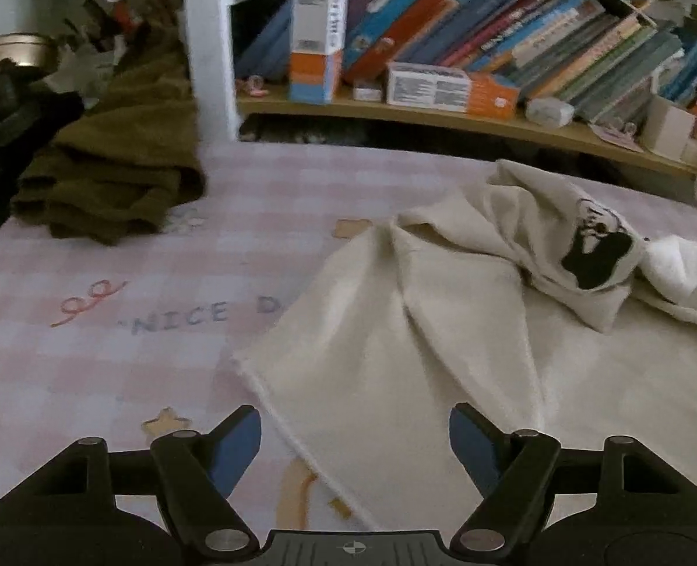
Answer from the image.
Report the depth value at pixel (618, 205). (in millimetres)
391 millimetres
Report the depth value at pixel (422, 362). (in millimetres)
237 millimetres
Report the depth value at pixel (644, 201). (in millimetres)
417 millimetres
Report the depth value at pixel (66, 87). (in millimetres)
451 millimetres
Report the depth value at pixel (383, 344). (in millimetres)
245 millimetres
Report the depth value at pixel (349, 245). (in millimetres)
307 millimetres
